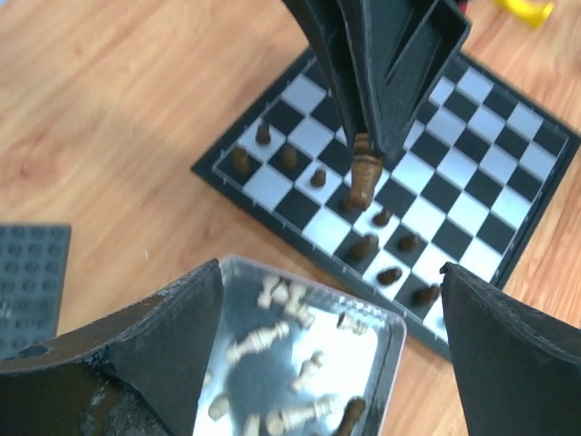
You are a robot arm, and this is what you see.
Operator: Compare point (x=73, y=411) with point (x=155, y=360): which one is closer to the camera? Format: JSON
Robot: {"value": "point (x=73, y=411)"}
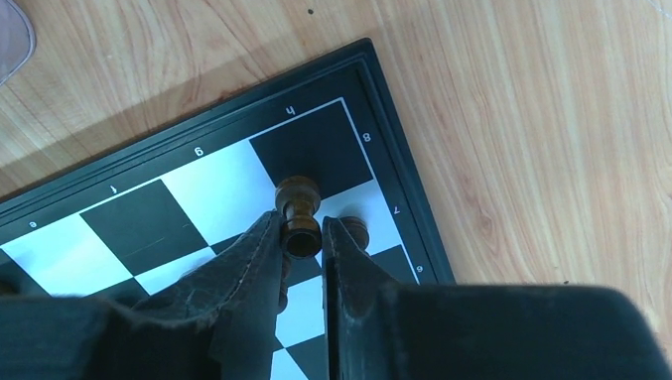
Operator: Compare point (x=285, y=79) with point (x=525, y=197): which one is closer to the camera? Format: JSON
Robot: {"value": "point (x=285, y=79)"}
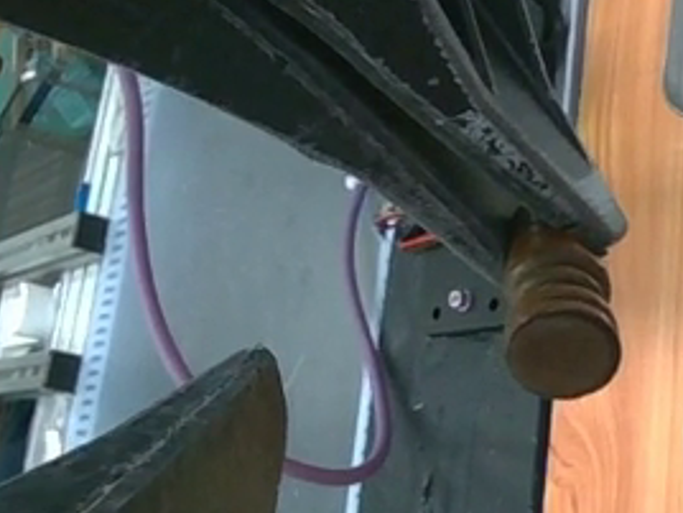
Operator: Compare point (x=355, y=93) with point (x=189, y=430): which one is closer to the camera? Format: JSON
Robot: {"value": "point (x=189, y=430)"}
